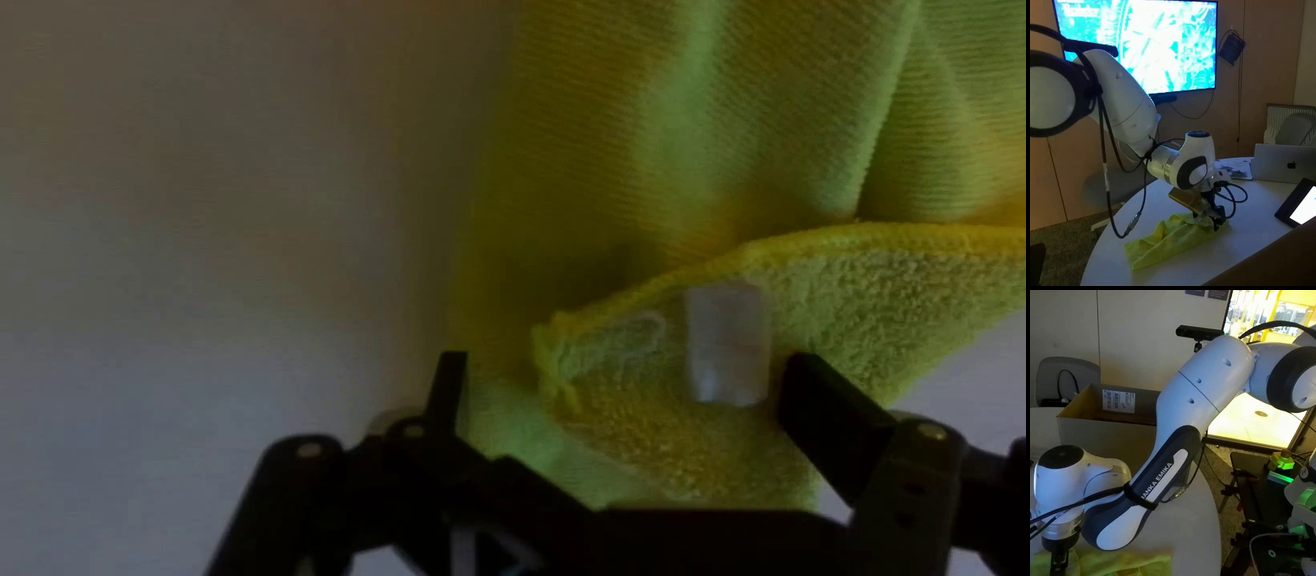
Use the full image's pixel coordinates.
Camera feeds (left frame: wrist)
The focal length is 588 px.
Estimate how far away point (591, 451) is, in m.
0.163
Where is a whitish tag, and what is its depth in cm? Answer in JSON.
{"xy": [726, 344], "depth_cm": 14.8}
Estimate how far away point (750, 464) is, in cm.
16.0
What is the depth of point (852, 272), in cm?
14.4
